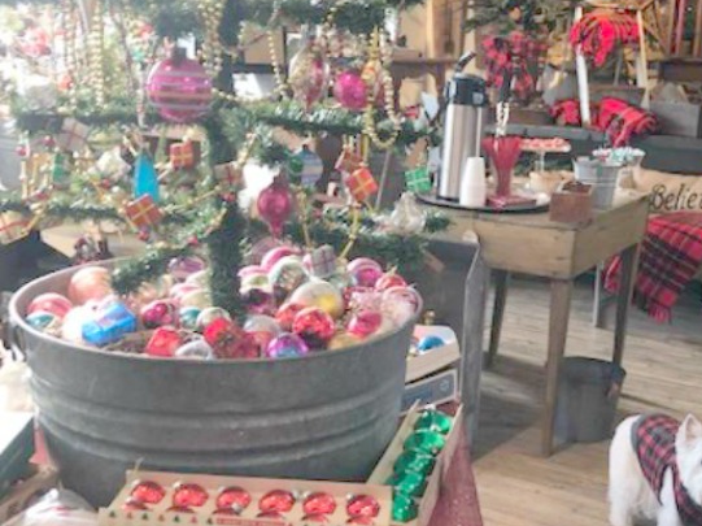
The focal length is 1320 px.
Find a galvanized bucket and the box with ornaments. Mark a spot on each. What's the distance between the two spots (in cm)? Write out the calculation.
Galvanized bucket: at (209, 408), depth ~ 161.9 cm
Box with ornaments: at (248, 517), depth ~ 158.2 cm
Difference in the image plane ~ 13.9 cm
Depth difference = 161.9 - 158.2 = 3.7 cm
Distance = sqrt(difference in the image plane**2 + depth difference**2) = sqrt(13.9**2 + 3.7**2) = 14.4 cm
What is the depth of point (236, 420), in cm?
163.3
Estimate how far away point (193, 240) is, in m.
1.772
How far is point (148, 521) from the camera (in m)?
1.575
